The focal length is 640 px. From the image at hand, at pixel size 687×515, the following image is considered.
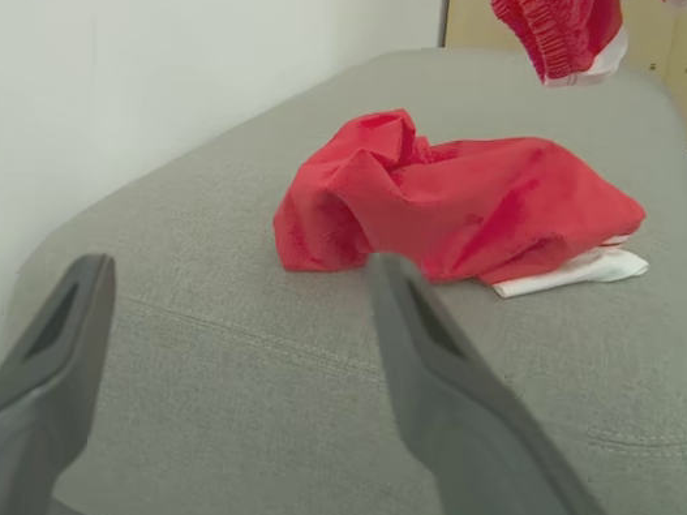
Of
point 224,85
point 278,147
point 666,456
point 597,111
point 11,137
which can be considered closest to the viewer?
point 666,456

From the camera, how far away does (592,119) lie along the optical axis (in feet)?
2.772

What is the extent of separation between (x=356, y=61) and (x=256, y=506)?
0.908 metres

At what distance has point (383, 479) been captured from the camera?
1.239 ft

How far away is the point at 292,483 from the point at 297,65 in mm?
701

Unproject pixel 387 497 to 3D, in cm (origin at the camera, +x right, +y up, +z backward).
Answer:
(2.4, -13.3, -37.9)

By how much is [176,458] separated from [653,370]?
0.961ft

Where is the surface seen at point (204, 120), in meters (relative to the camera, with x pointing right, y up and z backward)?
(-0.168, 0.166, -0.756)

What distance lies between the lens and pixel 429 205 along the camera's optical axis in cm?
36.8

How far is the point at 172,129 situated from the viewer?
0.704m

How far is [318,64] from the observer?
1.024 metres

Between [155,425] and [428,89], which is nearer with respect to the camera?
[155,425]

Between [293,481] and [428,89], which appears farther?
[428,89]

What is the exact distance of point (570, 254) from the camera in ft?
1.326

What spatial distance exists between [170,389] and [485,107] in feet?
2.049

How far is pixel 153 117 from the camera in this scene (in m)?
0.669

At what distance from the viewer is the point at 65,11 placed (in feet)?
1.692
